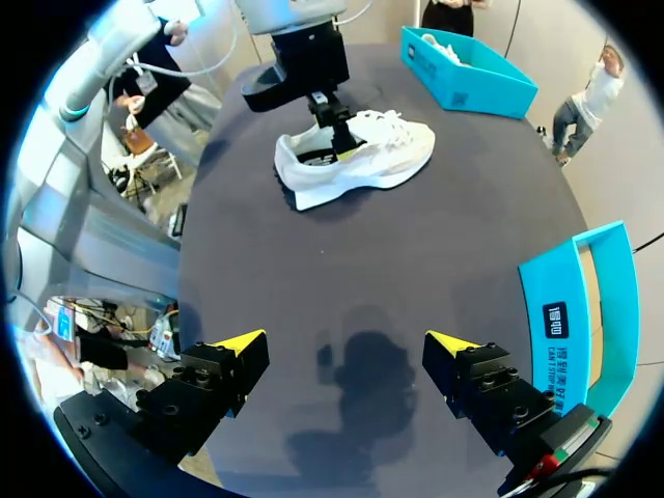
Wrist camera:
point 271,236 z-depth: 0.36 m.
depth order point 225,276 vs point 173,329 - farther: Point 173,329.
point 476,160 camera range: 0.37 m.
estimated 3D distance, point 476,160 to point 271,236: 0.43 m.
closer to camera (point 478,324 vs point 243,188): Point 478,324.
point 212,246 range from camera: 0.37 m.
